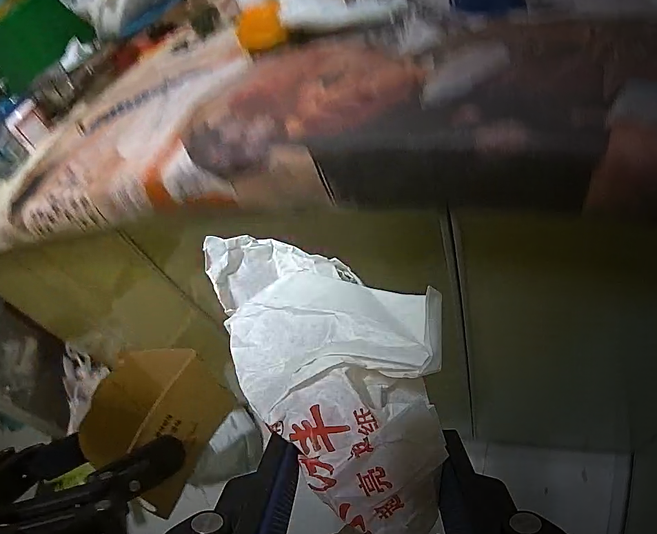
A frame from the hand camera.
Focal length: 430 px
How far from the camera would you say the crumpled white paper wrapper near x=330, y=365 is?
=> 10 cm
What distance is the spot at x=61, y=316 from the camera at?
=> 76 cm
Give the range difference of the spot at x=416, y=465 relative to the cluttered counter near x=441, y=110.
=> -12 cm
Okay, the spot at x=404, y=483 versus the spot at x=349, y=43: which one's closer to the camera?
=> the spot at x=404, y=483
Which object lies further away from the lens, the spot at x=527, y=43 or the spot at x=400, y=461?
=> the spot at x=527, y=43
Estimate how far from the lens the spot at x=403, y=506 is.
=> 10 cm
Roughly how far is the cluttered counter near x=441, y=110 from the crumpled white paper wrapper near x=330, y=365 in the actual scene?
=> 18 cm
